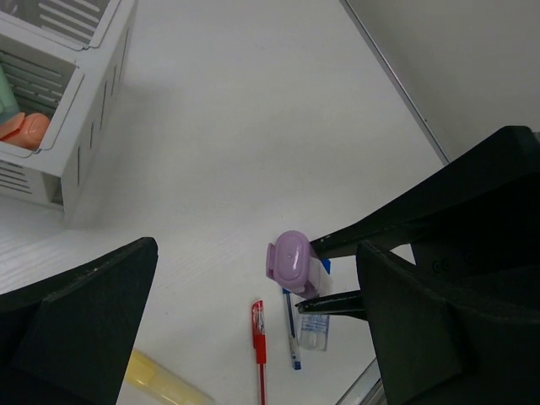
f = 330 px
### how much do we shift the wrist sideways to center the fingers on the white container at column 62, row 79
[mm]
150 left

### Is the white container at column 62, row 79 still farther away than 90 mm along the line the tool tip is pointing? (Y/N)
Y

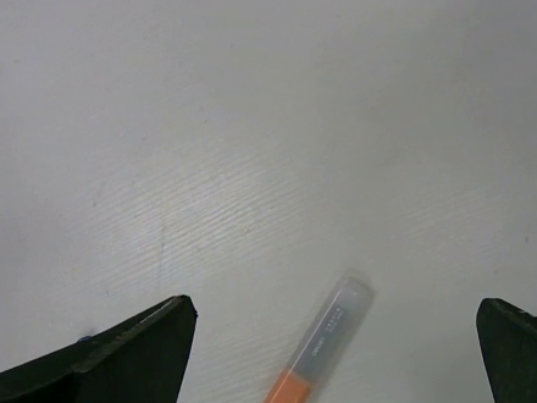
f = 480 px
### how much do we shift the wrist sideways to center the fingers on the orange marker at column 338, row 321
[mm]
3 right

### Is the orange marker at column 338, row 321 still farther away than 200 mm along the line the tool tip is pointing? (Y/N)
N

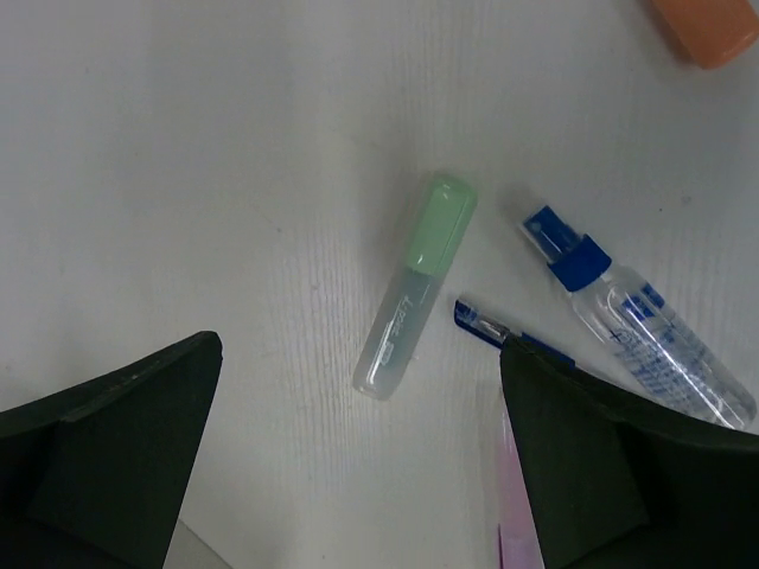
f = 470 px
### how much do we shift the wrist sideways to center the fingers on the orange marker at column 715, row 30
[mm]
138 right

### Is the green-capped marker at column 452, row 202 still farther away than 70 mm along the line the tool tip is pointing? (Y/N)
Y

